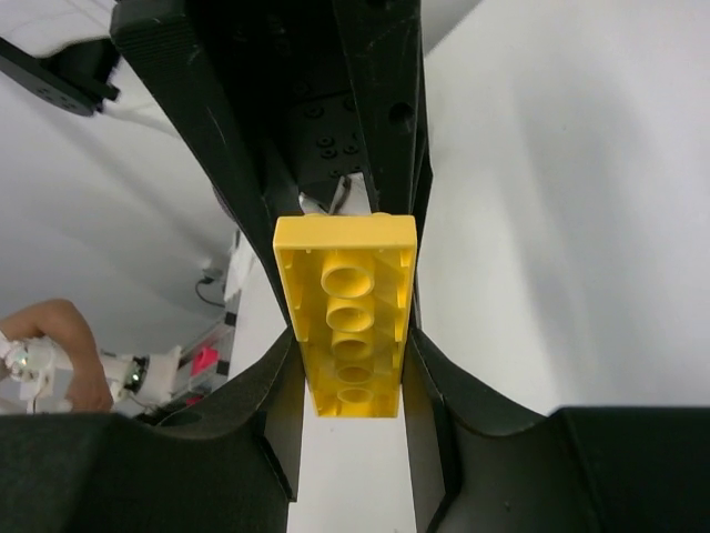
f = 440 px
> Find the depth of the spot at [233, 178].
139 millimeters
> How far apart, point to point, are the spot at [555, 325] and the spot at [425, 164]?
239 millimeters
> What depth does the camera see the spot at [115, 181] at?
1104 millimeters
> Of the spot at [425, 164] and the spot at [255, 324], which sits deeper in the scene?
the spot at [255, 324]
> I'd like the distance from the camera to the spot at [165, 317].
1618 millimeters
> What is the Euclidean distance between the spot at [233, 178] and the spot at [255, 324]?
731 millimeters
